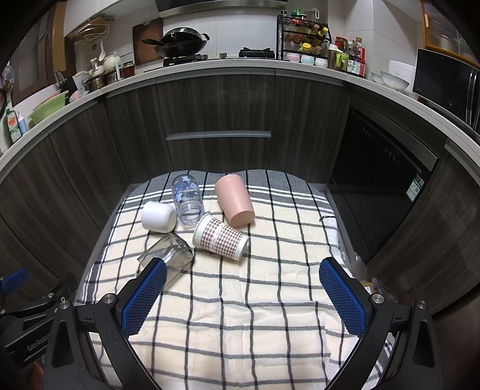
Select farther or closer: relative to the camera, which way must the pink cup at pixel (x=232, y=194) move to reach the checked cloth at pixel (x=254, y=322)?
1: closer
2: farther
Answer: 1
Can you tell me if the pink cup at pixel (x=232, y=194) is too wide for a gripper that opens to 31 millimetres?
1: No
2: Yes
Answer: 2
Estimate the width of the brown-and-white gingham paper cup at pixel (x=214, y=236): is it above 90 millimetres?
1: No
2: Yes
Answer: 1
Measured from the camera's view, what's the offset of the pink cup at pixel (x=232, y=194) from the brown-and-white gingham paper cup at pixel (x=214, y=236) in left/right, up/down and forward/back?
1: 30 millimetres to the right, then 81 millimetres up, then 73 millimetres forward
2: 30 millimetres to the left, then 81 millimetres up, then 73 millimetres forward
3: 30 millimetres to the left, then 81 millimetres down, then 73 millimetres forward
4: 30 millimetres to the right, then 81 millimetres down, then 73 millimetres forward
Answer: 1
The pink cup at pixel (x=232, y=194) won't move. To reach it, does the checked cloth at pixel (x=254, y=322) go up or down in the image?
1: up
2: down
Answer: 1
